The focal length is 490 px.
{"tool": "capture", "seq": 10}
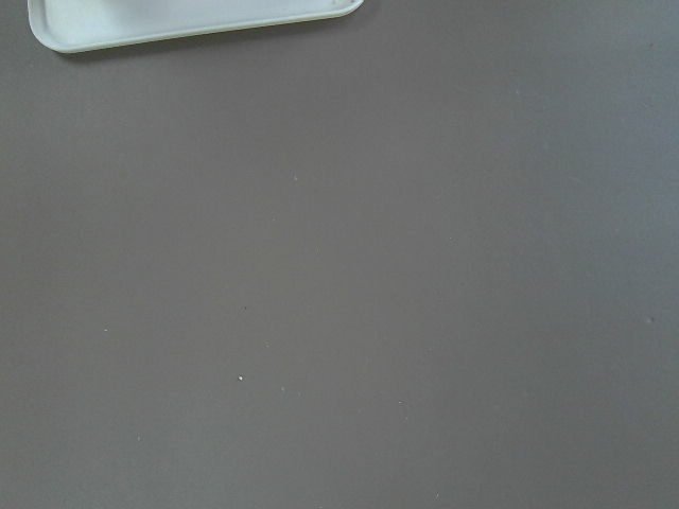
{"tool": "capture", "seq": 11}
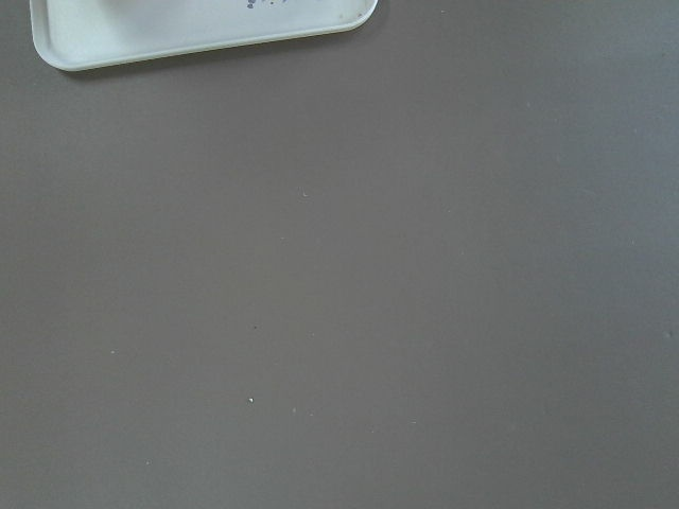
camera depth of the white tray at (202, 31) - 0.432 m
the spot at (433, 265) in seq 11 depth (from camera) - 0.420 m
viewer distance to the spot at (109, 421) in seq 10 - 0.424 m
